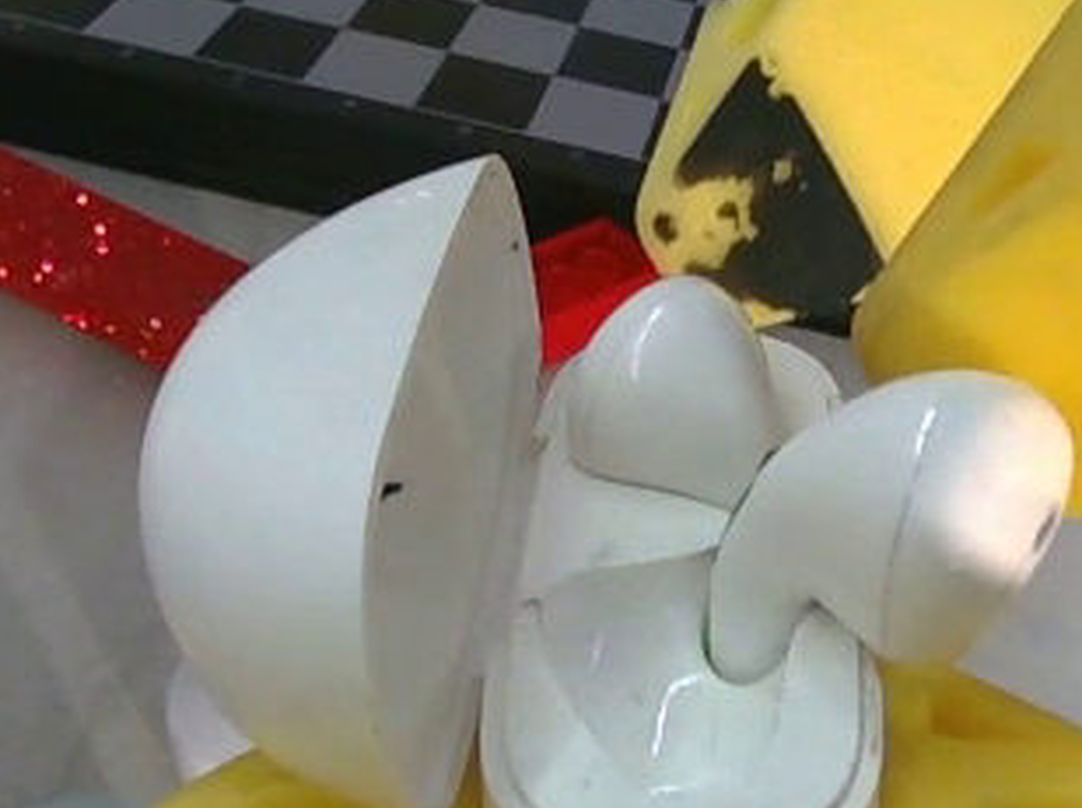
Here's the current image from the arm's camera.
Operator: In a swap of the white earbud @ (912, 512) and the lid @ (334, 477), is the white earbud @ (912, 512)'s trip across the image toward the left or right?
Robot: Left.
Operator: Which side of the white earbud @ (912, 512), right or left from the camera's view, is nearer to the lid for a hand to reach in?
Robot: Left.
